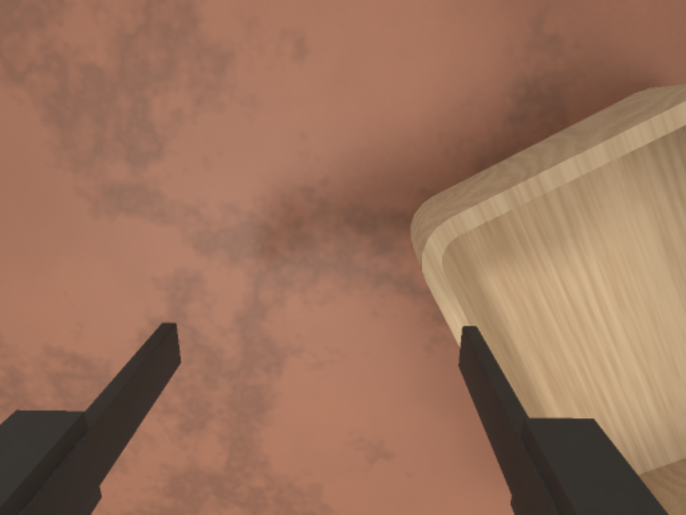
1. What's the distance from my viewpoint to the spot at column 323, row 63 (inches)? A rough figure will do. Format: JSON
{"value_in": 7}
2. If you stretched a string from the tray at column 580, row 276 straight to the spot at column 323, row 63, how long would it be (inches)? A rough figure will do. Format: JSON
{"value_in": 6}
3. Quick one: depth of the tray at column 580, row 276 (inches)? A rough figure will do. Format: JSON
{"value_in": 8}
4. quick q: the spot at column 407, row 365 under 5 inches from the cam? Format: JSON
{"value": false}
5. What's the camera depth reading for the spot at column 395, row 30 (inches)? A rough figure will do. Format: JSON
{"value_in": 7}
